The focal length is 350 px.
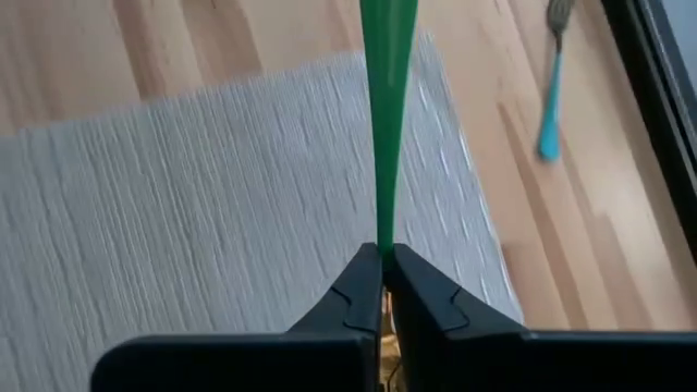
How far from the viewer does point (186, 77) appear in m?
0.240

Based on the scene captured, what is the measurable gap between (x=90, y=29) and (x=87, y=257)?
0.495 feet

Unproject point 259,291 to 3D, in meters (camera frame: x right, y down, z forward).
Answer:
(-0.061, 0.060, 0.223)

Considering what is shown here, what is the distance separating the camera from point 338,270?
0.234 meters

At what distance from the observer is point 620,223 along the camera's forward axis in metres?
0.277

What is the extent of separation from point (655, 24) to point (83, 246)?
45.9 centimetres

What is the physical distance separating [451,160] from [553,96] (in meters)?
0.105

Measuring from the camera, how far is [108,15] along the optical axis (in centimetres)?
23.6

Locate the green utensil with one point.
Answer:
[389,121]

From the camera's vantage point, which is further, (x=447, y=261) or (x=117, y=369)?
(x=447, y=261)

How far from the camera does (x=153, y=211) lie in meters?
0.216

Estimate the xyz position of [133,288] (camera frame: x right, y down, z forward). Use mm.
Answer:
(-133, 55, 210)

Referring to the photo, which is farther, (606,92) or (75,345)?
(606,92)

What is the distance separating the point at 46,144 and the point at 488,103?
0.964 feet

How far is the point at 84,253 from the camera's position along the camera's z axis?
207 mm

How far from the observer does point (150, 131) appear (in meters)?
0.220

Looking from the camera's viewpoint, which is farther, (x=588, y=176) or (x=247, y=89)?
(x=588, y=176)

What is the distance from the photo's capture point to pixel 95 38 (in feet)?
0.766
